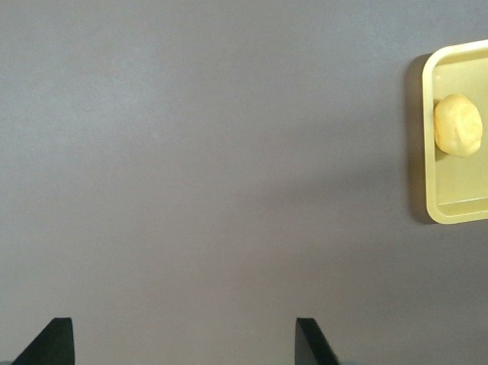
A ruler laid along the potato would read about 0.087 m.
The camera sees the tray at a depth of 0.587 m.
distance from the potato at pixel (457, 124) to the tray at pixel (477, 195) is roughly 0.135 m
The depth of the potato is 0.529 m.
